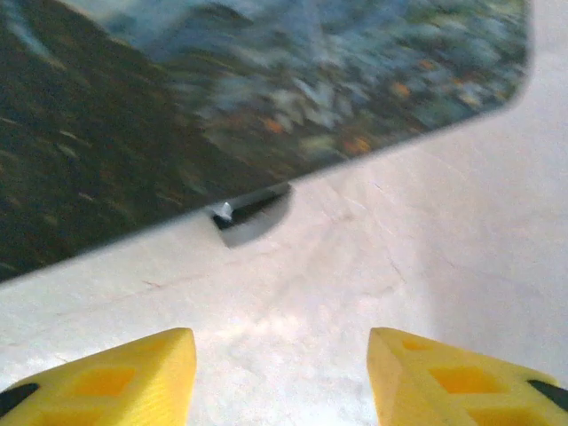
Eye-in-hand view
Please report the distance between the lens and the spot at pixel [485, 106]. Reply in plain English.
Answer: The depth of the spot at pixel [485, 106] is 10.0 centimetres.
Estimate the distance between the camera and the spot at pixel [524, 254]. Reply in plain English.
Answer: The distance from the camera to the spot at pixel [524, 254] comes out to 24.8 centimetres.
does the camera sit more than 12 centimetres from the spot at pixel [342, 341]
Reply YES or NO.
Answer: YES
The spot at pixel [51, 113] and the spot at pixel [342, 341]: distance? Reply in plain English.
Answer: The distance of the spot at pixel [51, 113] from the spot at pixel [342, 341] is about 17.6 centimetres.
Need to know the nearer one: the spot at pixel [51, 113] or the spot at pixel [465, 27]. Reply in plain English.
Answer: Of the spot at pixel [51, 113] and the spot at pixel [465, 27], the one in front from the camera's view is the spot at pixel [51, 113].
